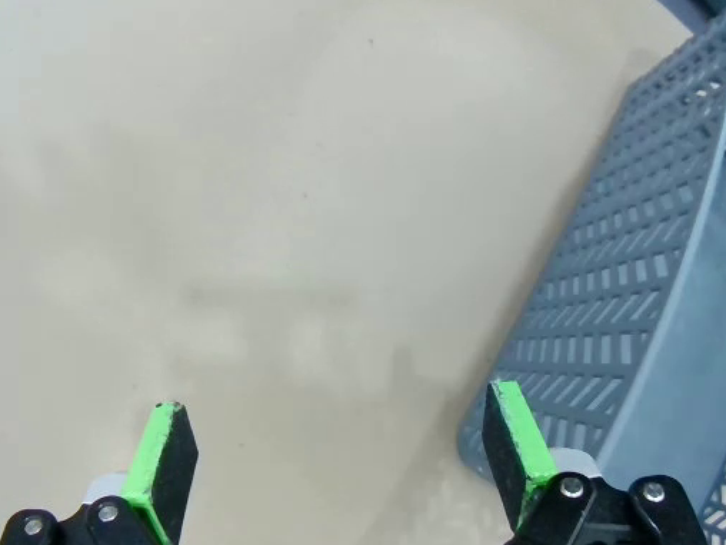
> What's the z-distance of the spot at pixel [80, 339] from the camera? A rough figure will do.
23 cm.
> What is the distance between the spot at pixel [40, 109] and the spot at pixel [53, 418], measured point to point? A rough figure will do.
16 cm.
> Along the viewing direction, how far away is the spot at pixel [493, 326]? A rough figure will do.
27 cm.
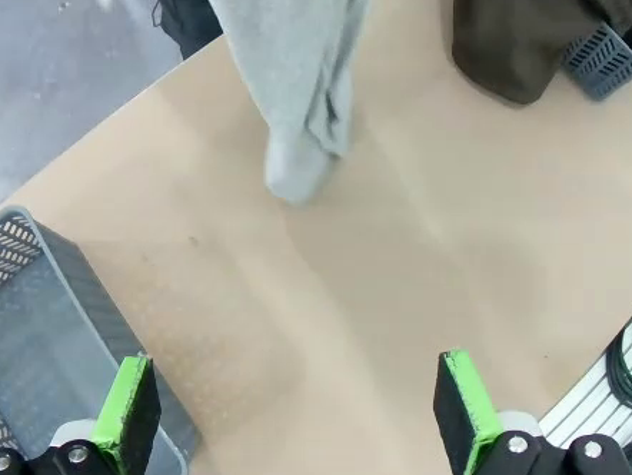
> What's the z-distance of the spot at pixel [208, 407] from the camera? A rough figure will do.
53 cm.
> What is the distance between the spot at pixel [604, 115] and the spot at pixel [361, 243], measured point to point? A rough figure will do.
37 cm.
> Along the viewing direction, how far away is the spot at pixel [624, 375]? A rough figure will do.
67 cm.
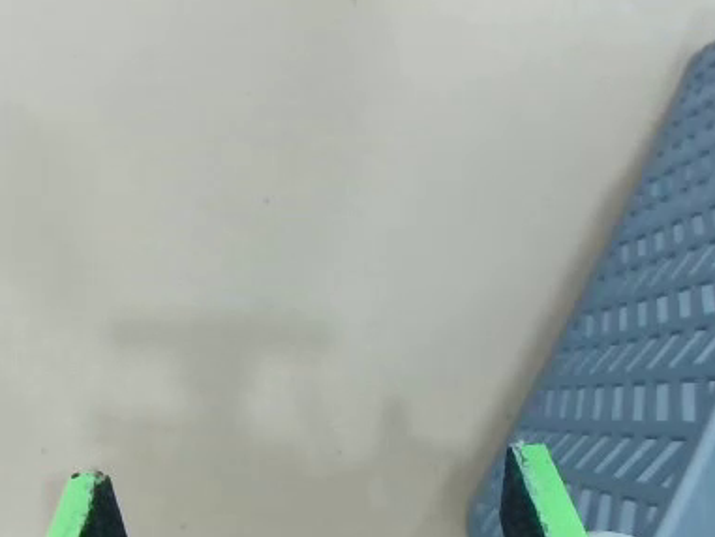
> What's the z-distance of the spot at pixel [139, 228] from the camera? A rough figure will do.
24 cm.
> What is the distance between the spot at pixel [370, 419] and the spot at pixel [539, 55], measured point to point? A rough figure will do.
18 cm.
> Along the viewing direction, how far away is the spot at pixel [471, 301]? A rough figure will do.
27 cm.
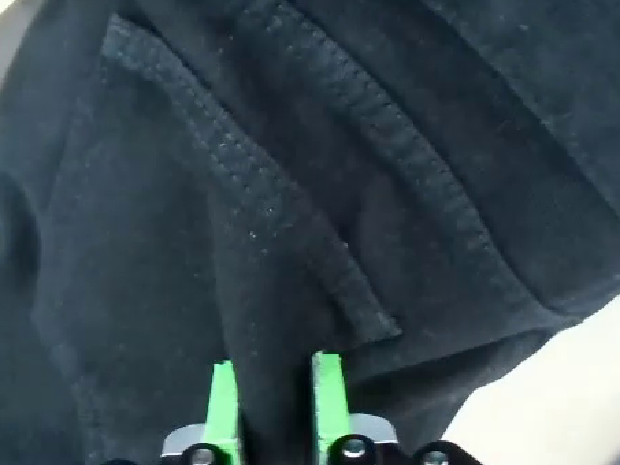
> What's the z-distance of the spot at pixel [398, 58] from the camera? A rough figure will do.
11 cm.
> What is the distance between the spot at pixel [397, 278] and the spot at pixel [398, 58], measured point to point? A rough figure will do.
5 cm.
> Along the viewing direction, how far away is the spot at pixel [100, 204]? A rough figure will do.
13 cm.
